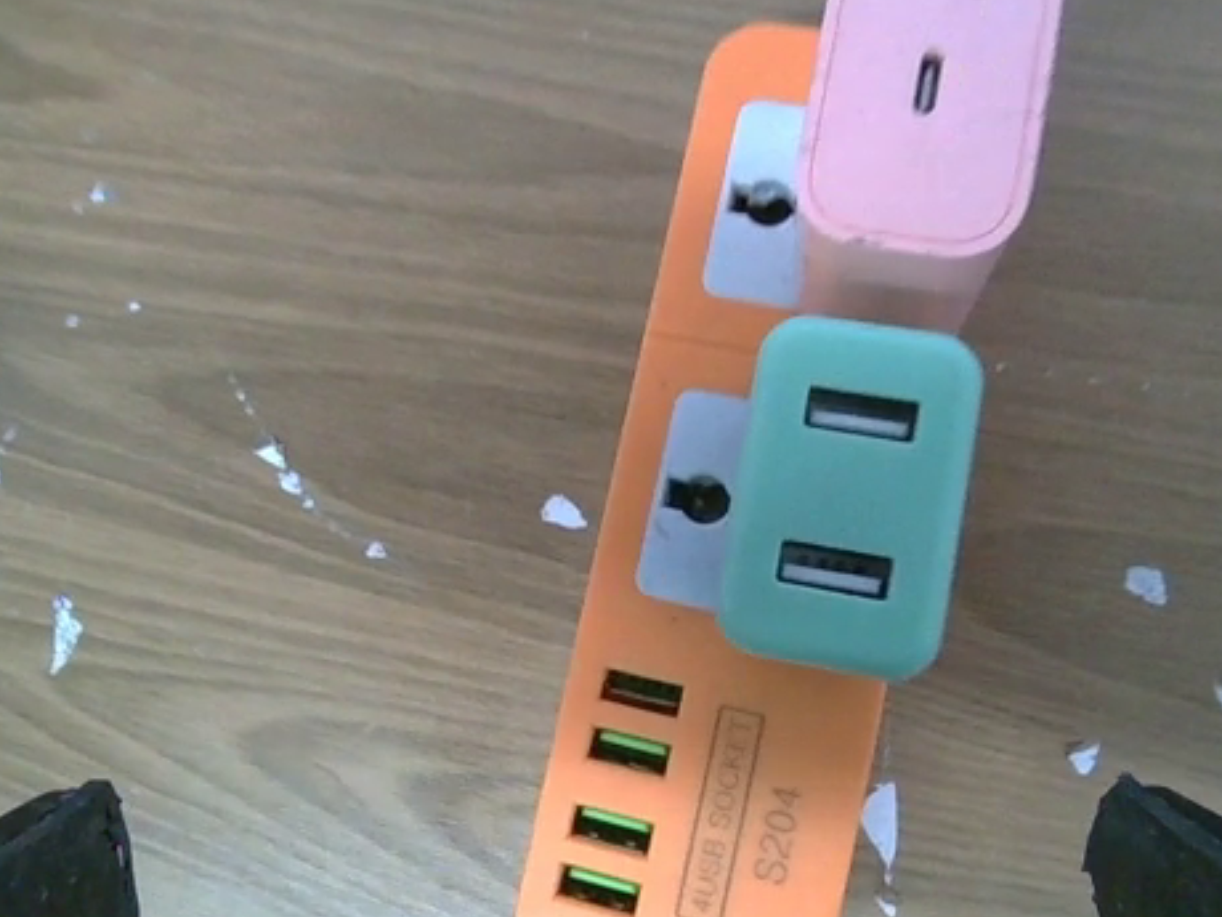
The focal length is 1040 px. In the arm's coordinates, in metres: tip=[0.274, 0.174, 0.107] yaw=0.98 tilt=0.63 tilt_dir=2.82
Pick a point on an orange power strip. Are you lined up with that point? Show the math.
Orange power strip: at (707, 780)
Spot straight below the gripper: (690, 767)
Gap right in the picture ≈ 0.003 m
Gap up in the picture ≈ -0.002 m
Picture right, in the arm's axes = (cos(yaw), sin(yaw)) = (cos(0.98), sin(0.98)) = (0.557, 0.830)
Picture up, in the arm's axes = (-sin(yaw), cos(yaw)) = (-0.830, 0.557)
Move = gap right × picture right + gap up × picture up = 0.003 × (0.557, 0.830) + (-0.002) × (-0.830, 0.557) = (0.003, 0.001) m
New position = tip + move = (0.274, 0.174) + (0.003, 0.001) = (0.277, 0.175) m
Length of the move = √(0.003² + 0.001²) = 0.003 m
Lined up (within 0.02 m)? 0.003 < 0.02, so yes
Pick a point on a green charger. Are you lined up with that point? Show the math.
Green charger: at (867, 410)
Spot straight below the gripper: (690, 767)
Gap right in the picture ≈ 0.027 m
Gap up in the picture ≈ 0.046 m
Picture right, in the arm's axes = (cos(yaw), sin(yaw)) = (cos(0.98), sin(0.98)) = (0.557, 0.830)
Picture up, in the arm's axes = (-sin(yaw), cos(yaw)) = (-0.830, 0.557)
Move = gap right × picture right + gap up × picture up = 0.027 × (0.557, 0.830) + 0.046 × (-0.830, 0.557) = (-0.023, 0.048) m
New position = tip + move = (0.274, 0.174) + (-0.023, 0.048) = (0.251, 0.222) m
Length of the move = √((-0.023)² + 0.048²) = 0.053 m
Lined up (within 0.02 m)? 0.053 ≥ 0.02, so no
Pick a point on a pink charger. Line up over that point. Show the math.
Pink charger: at (925, 118)
Spot straight below the gripper: (690, 767)
Gap right in the picture ≈ 0.035 m
Gap up in the picture ≈ 0.080 m
Picture right, in the arm's axes = (cos(yaw), sin(yaw)) = (cos(0.98), sin(0.98)) = (0.557, 0.830)
Picture up, in the arm's axes = (-sin(yaw), cos(yaw)) = (-0.830, 0.557)
Move = gap right × picture right + gap up × picture up = 0.035 × (0.557, 0.830) + 0.080 × (-0.830, 0.557) = (-0.047, 0.074) m
New position = tip + move = (0.274, 0.174) + (-0.047, 0.074) = (0.227, 0.248) m
Length of the move = √((-0.047)² + 0.074²) = 0.088 m
Lined up before moving (within 0.02 m)? 0.088 ≥ 0.02, so no
